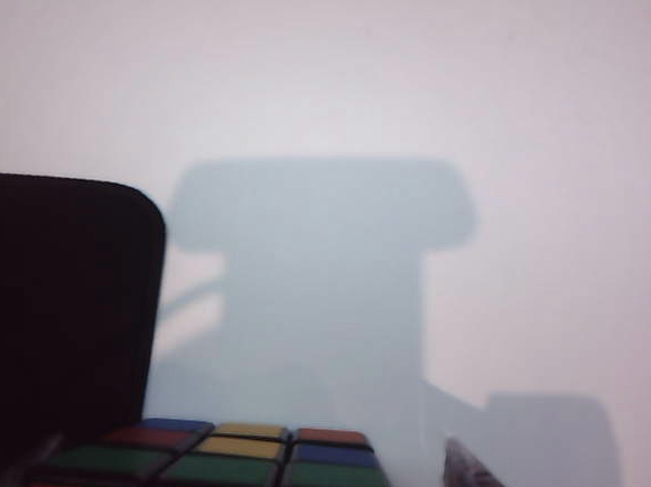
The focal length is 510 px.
Query: Estimate the left/right move needed to align the gripper with the cube @ (215, 466). Answer in a sentence.
Result: The arm's lateral step to align the jaws with the cube @ (215, 466) is 0.2 inches left.
Query: The cube @ (215, 466) is how far from the camera? Answer in a sentence.
Result: The distance between the camera and the cube @ (215, 466) comes out to 3.5 inches.
